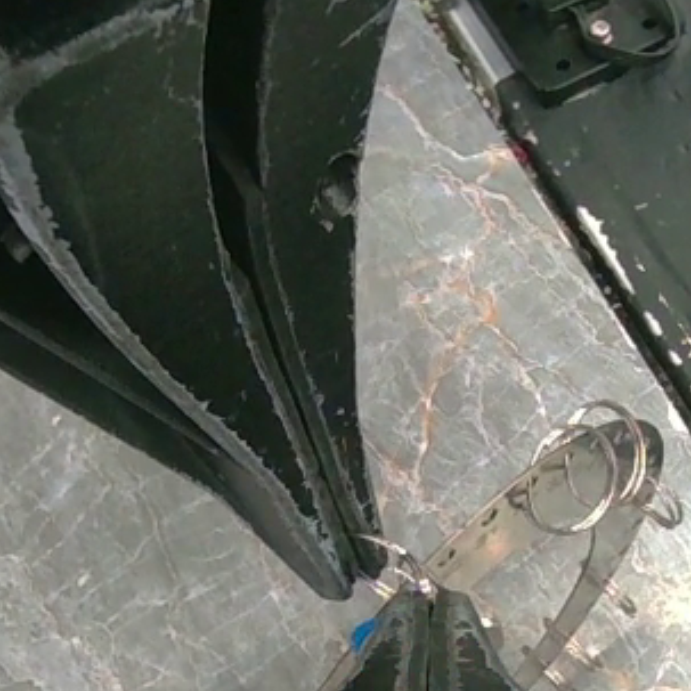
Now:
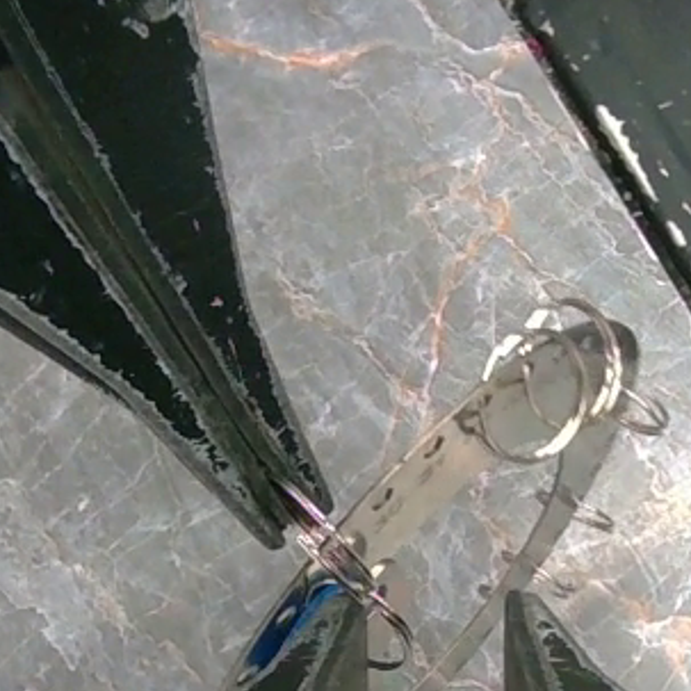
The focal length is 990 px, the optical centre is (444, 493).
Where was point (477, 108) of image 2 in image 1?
[466, 209]
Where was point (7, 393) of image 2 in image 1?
[13, 473]
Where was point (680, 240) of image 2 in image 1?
[657, 330]
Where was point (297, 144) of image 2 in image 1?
hidden
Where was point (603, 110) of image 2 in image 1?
[583, 211]
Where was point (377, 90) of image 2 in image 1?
[372, 192]
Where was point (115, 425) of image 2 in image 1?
[116, 503]
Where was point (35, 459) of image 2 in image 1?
[37, 536]
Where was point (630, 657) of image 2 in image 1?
out of view
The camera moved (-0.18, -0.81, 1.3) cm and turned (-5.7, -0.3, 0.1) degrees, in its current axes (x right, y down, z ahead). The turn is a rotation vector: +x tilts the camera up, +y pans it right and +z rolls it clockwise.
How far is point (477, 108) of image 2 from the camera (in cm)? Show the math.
Match in image 1: (466, 209)
Lens distortion: small
With the camera's turn undone = (466, 209) rotated by (5.7, 0.3, -0.1) degrees = (471, 99)
Disparity in y = 99 - 108 = -9 px, too small to triangulate
Depth ≈ 37.7 cm
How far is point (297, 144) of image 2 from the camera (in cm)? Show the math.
Match in image 1: hidden, so can't triangulate
Depth ≈ 38.8 cm
